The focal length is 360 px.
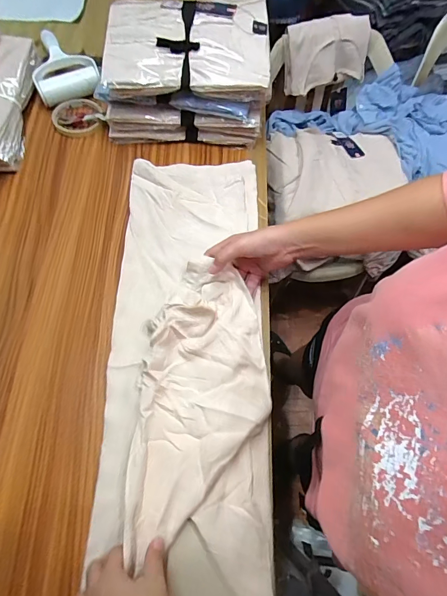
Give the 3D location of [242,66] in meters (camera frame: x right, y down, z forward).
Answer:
(0.028, -0.350, 0.545)

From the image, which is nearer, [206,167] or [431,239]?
[431,239]

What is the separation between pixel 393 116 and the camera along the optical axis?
3.302 ft

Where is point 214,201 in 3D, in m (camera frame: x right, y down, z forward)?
(-0.015, -0.157, 0.589)

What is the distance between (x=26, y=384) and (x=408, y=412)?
1.518 feet

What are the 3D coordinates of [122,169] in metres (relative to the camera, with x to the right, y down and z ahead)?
(-0.174, -0.221, 0.619)

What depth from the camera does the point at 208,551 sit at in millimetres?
394

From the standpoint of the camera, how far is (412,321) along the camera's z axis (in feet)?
0.773

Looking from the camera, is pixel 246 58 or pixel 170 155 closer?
pixel 246 58

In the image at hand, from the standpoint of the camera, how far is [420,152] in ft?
3.146

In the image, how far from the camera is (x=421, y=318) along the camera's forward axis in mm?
230

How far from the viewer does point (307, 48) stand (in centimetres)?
89.3

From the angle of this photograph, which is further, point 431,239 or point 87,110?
point 87,110

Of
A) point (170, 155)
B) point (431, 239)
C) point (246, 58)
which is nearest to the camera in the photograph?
point (431, 239)

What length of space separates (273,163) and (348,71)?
334mm

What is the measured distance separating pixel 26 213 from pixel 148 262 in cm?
24.7

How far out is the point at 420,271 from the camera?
25.0 centimetres

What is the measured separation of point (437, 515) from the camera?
0.619 feet

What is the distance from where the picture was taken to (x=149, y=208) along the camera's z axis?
0.567 m

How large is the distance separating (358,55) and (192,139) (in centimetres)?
62.9

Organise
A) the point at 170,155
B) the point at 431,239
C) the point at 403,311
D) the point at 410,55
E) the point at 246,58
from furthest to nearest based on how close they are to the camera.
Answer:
1. the point at 410,55
2. the point at 170,155
3. the point at 246,58
4. the point at 431,239
5. the point at 403,311

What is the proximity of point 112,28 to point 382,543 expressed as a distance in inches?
28.35

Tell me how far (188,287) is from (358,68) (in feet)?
2.825
